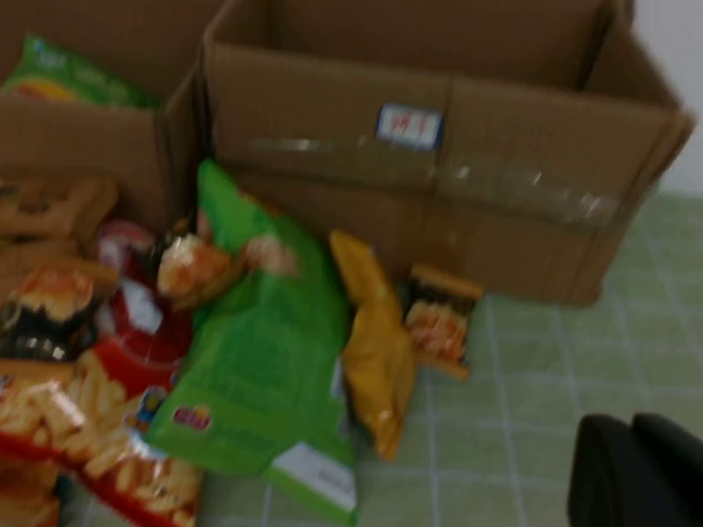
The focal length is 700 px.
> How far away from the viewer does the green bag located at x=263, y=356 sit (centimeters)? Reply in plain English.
Measured from the camera, the green bag located at x=263, y=356 is 37.0cm away.
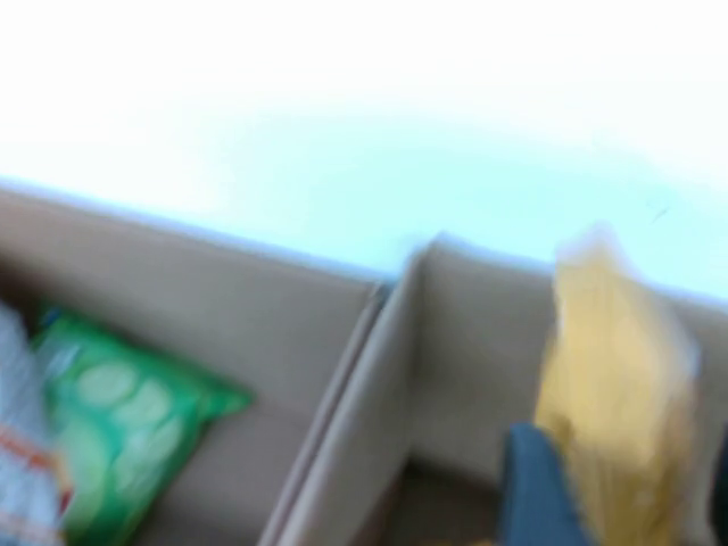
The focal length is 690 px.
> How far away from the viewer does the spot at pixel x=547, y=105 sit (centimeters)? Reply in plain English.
Measured from the camera, the spot at pixel x=547, y=105 is 27.5cm away.
